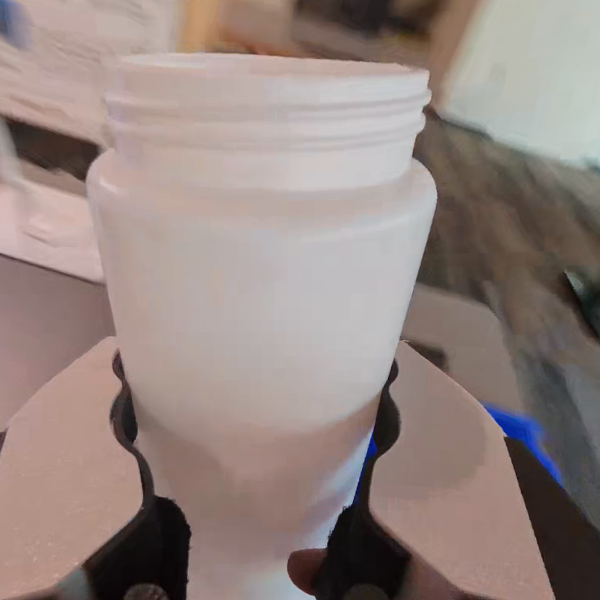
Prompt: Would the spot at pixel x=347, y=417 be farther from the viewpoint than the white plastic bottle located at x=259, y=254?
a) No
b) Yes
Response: b

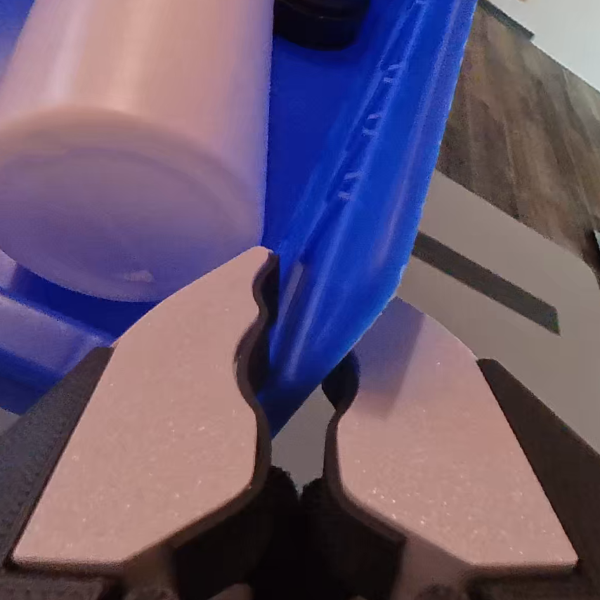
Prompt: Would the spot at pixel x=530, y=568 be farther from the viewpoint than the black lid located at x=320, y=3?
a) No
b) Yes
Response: a

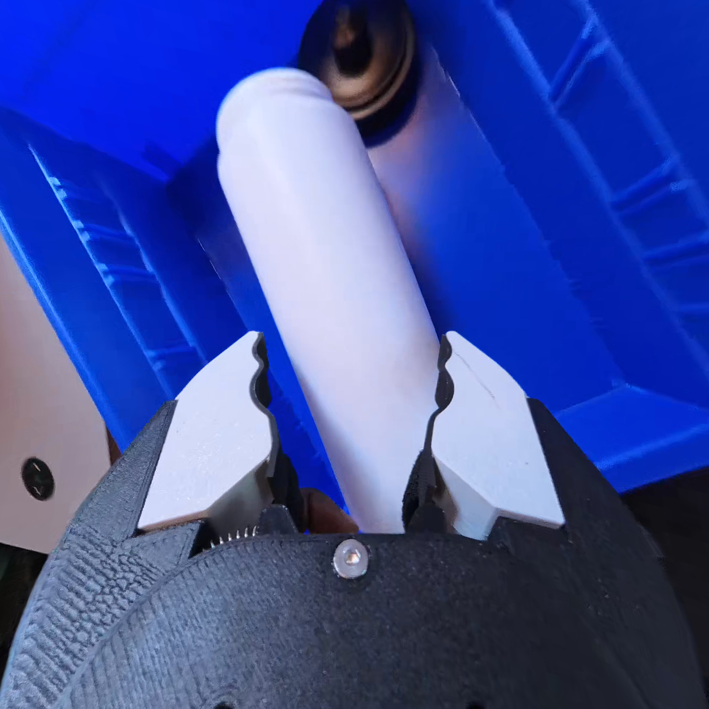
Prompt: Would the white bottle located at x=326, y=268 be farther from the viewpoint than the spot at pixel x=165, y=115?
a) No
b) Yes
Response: a

